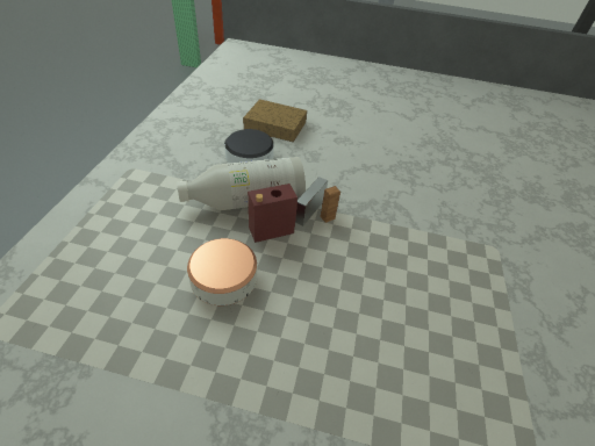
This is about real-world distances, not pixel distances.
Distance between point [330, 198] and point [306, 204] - 4 cm
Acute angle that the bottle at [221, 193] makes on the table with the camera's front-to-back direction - 71°
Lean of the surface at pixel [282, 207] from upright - 1°
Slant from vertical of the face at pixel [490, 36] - 0°
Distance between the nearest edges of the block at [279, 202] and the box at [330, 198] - 5 cm
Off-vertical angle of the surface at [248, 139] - 90°
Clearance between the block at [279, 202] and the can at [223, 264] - 3 cm
